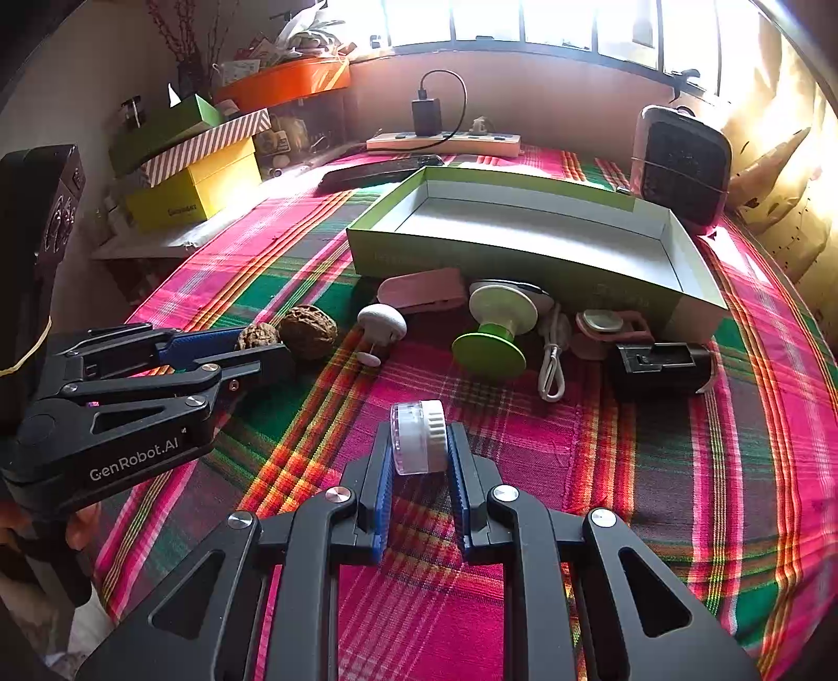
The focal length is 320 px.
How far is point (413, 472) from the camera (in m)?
0.109
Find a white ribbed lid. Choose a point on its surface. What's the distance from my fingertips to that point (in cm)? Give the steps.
Where the fingertips would meet: pixel (419, 440), depth ≈ 12.9 cm
White ribbed lid: pixel (436, 438), depth ≈ 10.5 cm
Forward = object depth − fingertip depth = 10.5 − 12.9 = -2.4 cm
Right of the fingertips ≈ 0.5 cm
Down from the fingertips ≈ -0.8 cm
Straight-line distance = √(forward² + right² + down²) = √((-2.4)² + 0.5² + (-0.8)²) = 2.6 cm
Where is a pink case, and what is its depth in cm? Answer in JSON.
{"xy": [425, 287], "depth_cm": 16.9}
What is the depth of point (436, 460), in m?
0.105
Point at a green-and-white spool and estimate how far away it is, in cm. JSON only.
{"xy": [492, 341], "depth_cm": 12.8}
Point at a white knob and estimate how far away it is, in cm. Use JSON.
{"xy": [382, 322], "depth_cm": 15.7}
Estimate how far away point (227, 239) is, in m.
0.309
